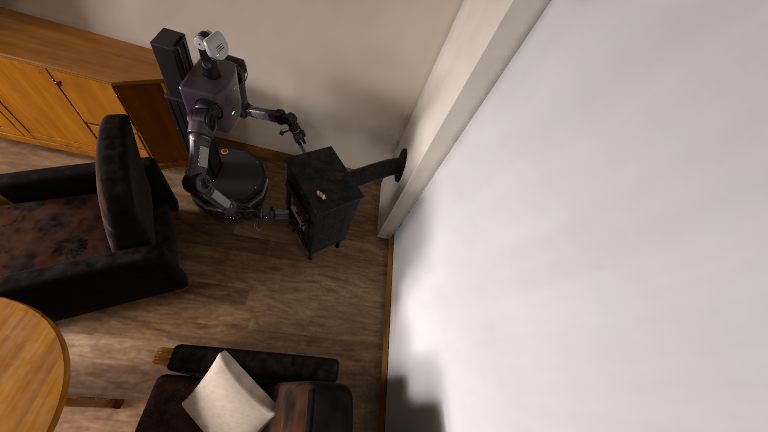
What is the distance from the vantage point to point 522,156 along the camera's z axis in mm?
970

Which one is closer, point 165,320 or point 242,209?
point 242,209

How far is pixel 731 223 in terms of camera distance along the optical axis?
1.456 ft

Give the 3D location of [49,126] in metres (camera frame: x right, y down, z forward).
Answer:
(-2.189, -0.586, 1.921)

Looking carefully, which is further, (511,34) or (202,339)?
(202,339)

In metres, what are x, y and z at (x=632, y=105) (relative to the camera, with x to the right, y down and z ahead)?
(0.537, -0.239, 0.635)

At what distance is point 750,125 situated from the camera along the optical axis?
44.5 cm

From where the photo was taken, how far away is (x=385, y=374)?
1.85 meters

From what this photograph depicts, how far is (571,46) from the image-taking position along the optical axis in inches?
33.54

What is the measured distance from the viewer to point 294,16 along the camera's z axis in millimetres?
1608

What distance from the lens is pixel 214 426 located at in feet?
3.83

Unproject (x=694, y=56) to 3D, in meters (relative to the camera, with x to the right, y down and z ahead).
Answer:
(0.569, -0.292, 0.538)

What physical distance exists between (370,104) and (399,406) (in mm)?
1865

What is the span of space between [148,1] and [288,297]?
187.8 centimetres

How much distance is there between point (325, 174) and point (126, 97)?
1241 mm

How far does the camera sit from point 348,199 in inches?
65.83

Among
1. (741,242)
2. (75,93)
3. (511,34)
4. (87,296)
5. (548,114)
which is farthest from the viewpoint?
(75,93)

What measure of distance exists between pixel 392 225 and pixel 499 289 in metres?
1.38

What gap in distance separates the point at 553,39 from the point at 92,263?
2052 millimetres

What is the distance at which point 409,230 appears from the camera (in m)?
2.02

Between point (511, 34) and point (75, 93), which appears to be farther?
point (75, 93)

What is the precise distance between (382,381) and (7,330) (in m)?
1.71

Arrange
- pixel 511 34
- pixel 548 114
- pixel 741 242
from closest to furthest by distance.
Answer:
pixel 741 242 < pixel 548 114 < pixel 511 34
